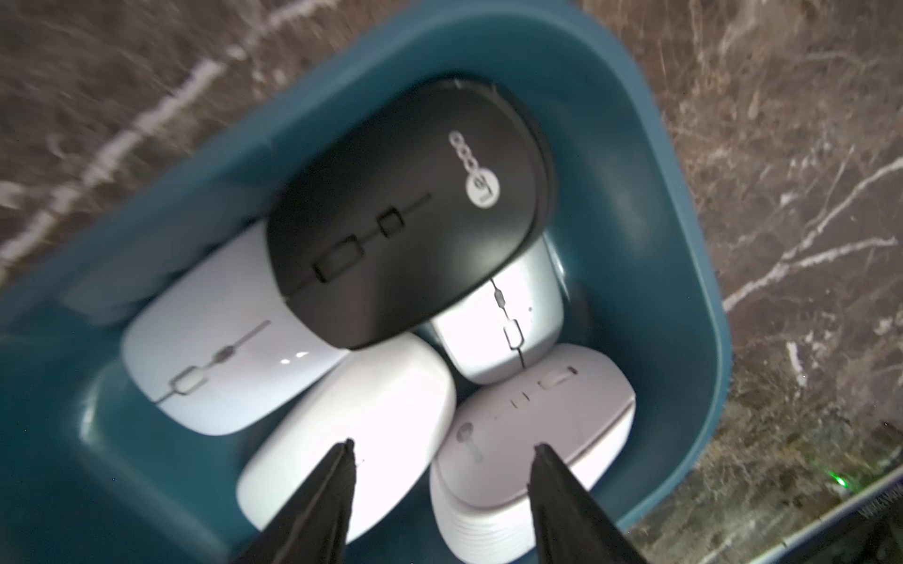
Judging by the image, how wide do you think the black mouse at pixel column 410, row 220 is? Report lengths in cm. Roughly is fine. Around 6 cm
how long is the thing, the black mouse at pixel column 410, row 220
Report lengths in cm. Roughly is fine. Around 9 cm
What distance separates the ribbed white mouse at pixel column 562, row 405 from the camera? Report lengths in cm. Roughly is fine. Around 13 cm
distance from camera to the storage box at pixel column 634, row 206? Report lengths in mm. Around 101 mm
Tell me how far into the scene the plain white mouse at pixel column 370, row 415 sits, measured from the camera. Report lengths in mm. Around 124 mm
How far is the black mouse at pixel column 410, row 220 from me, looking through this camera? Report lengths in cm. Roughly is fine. Around 9 cm
